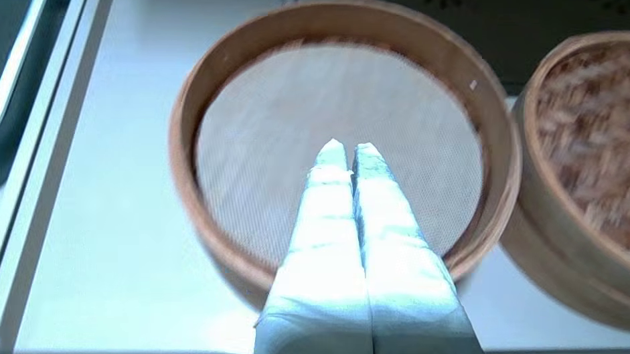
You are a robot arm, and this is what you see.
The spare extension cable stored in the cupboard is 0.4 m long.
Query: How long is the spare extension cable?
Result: The spare extension cable is 0.4 m long.
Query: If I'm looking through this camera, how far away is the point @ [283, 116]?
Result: around 33.5 cm
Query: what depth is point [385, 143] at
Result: around 33.2 cm
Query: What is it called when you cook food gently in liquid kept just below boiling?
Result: Simmering
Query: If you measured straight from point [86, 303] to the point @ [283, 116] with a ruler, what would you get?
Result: around 22.9 cm
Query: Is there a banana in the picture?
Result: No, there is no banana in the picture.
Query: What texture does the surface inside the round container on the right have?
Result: A woven texture
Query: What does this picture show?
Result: A gripper with two pale, shiny fingers is held over a round, open wooden container with a light mesh-like bottom, next to another round container with a woven surface on a white surface.
